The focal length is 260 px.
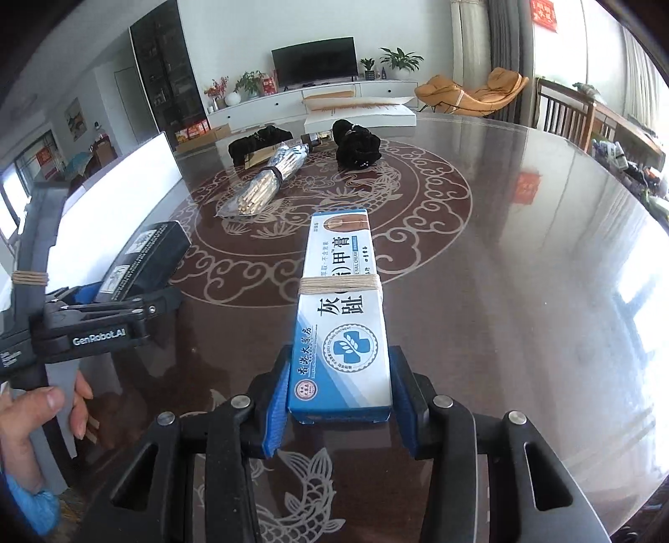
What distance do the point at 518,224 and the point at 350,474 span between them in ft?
0.785

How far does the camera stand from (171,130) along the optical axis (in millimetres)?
2430

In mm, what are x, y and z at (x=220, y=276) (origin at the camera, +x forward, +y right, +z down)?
(195, -96, -9)

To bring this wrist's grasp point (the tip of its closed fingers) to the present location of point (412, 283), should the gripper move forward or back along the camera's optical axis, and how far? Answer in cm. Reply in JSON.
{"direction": "forward", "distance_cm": 3.7}

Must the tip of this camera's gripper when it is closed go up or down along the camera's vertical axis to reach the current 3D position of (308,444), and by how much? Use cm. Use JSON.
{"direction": "down", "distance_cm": 4.1}

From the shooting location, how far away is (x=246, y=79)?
211.7cm

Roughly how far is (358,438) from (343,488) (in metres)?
0.027

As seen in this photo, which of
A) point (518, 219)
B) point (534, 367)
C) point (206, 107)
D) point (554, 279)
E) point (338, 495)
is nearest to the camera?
point (338, 495)

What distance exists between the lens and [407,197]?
0.766 ft

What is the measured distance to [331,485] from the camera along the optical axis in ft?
0.310

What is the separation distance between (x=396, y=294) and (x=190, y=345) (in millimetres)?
144

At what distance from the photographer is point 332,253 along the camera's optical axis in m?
0.143

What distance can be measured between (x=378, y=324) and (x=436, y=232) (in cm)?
12.2

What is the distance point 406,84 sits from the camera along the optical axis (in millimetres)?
2017

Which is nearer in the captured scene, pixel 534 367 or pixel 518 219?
pixel 534 367

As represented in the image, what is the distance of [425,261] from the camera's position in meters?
0.177

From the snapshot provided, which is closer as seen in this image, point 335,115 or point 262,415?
point 262,415

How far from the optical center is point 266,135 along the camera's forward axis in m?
0.355

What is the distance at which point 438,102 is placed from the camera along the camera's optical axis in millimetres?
1492

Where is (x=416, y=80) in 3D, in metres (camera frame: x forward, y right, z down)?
(2.011, 0.834, -2.214)

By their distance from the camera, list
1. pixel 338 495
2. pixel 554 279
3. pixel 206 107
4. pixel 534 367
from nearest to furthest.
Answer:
pixel 338 495 → pixel 534 367 → pixel 554 279 → pixel 206 107

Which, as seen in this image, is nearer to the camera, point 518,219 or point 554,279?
point 554,279

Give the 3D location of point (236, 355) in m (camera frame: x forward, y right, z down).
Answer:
(0.147, -0.063, 0.042)

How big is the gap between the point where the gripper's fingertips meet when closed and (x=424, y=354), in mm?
46

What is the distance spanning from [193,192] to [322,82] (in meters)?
2.830

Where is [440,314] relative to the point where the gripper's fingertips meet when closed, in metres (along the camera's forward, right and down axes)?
(0.018, 0.061, -0.020)

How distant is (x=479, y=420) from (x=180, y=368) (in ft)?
0.563
